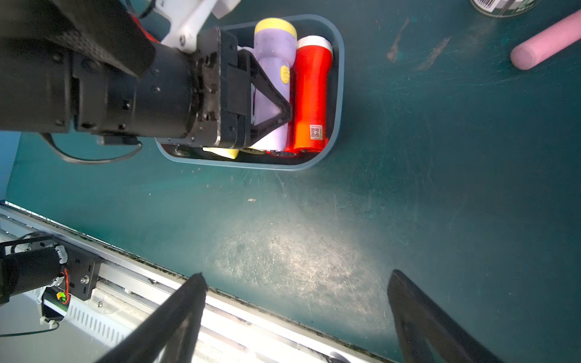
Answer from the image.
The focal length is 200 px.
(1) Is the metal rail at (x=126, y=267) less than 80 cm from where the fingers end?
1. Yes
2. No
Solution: 1.
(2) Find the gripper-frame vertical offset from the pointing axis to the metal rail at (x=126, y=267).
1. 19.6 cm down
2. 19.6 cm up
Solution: 1.
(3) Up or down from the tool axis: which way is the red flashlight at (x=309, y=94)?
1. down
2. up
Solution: 2.
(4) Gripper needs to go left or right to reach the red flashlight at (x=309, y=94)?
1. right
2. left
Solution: 1.
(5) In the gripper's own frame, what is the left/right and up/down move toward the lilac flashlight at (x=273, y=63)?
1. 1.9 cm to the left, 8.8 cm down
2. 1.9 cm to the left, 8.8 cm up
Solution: 2.
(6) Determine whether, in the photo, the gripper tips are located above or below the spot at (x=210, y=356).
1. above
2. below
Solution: 1.
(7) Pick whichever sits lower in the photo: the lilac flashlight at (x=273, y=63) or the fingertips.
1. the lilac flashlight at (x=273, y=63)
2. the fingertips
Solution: 2.
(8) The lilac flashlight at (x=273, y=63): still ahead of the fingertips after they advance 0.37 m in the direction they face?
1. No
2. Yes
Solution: 1.
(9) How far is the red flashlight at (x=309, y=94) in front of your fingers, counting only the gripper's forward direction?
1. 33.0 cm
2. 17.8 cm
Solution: 2.
